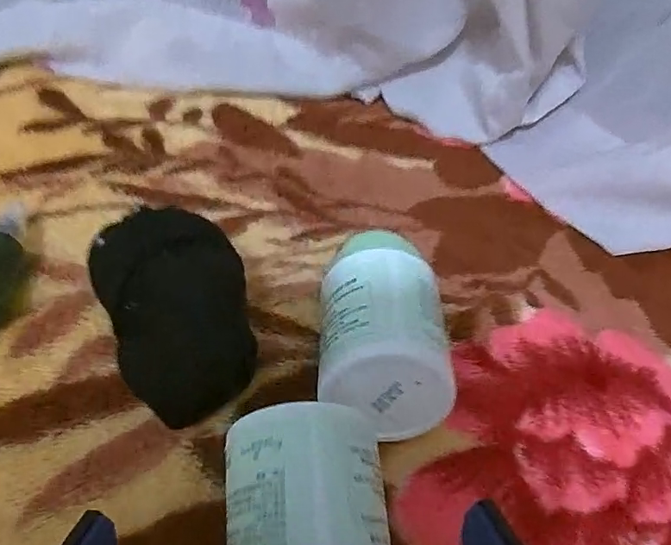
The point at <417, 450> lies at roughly 18.5cm from the camera.
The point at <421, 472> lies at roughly 17.9cm from the camera.
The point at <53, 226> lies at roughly 24.6cm from the camera.
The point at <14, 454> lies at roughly 15.4cm from the camera.
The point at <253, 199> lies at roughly 29.1cm from the camera.
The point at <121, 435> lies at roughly 16.9cm from the camera.
